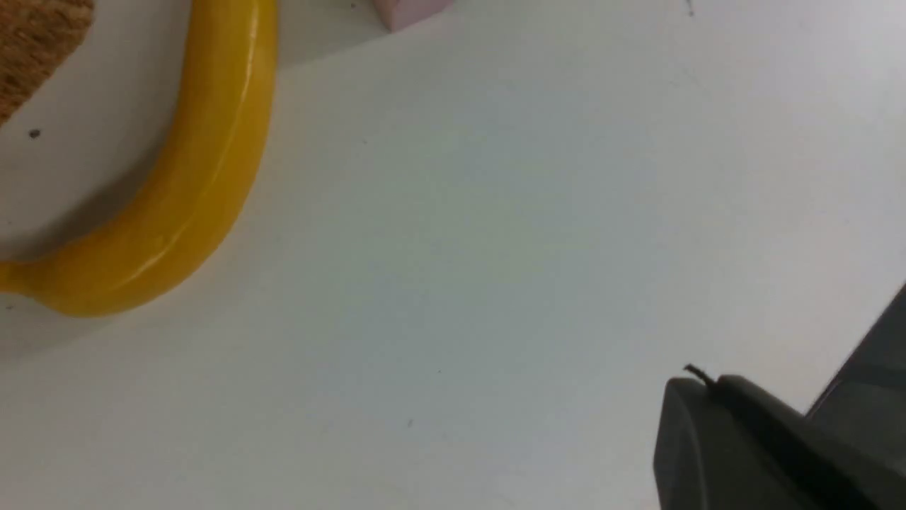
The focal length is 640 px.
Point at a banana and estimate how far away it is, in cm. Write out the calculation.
Pixel: (130, 261)
Opposite edges: (65, 313), (276, 27)
Span in the image = sqrt((276 - 65)**2 + (313 - 27)**2) = 355 px
True span ~ 13.8 cm
Distance = focal length * true span / span in the image = 640 * 13.8 / 355 = 24.9 cm
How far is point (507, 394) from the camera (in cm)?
29.3
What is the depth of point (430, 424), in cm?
28.6
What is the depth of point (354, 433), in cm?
28.0
